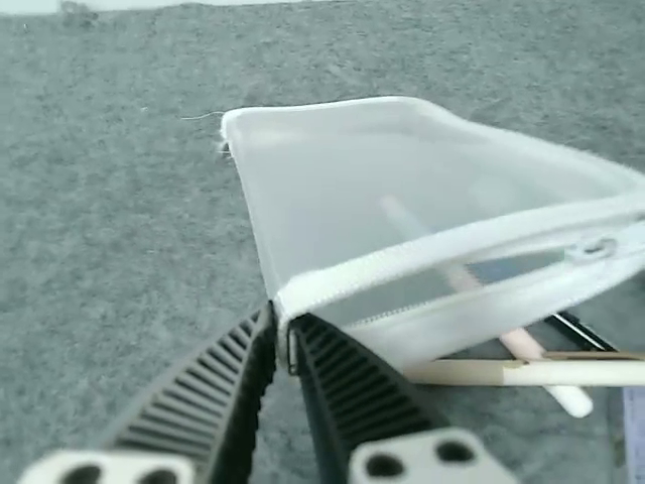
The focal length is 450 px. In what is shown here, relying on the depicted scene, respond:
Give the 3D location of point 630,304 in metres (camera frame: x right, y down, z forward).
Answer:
(0.141, 0.026, 0.208)

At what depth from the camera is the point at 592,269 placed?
136 mm

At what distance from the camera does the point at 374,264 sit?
127 mm

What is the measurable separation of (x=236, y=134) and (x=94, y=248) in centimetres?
10.4

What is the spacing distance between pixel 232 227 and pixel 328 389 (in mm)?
167

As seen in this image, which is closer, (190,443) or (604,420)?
(190,443)

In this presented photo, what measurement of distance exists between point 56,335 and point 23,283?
39 mm

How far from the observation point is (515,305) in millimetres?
135

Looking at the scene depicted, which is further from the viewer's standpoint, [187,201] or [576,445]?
[187,201]

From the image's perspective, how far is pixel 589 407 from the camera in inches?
7.34

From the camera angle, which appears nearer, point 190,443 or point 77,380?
point 190,443

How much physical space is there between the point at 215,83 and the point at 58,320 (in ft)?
0.591

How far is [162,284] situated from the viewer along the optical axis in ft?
0.742

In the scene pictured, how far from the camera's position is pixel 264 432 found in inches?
7.38

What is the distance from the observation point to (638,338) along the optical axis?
0.200 m

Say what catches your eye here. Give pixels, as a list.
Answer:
- pale pen (403, 220)

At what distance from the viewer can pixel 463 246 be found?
5.15 inches

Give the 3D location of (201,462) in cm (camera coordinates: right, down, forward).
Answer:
(-1.9, 3.4, 7.3)
